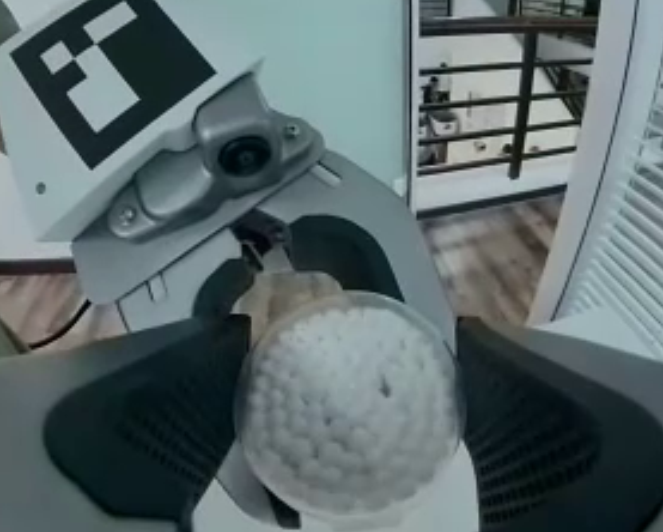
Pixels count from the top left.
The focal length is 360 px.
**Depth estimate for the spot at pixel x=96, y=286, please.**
5.7 inches or so.

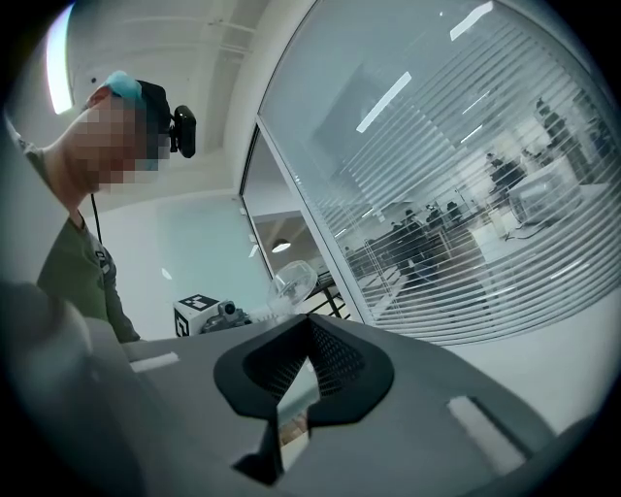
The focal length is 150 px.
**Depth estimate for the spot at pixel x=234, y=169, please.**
57.2 inches or so.

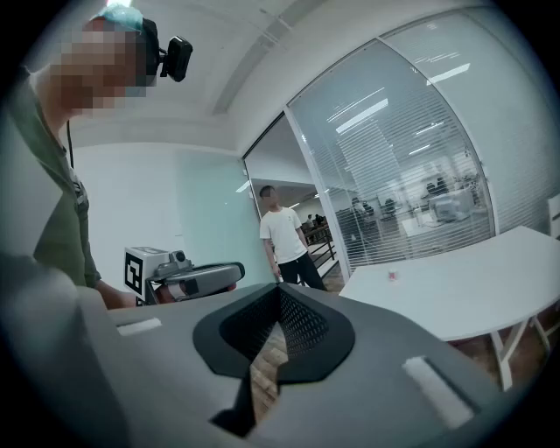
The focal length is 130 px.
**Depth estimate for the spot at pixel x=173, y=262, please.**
7.1 inches or so.

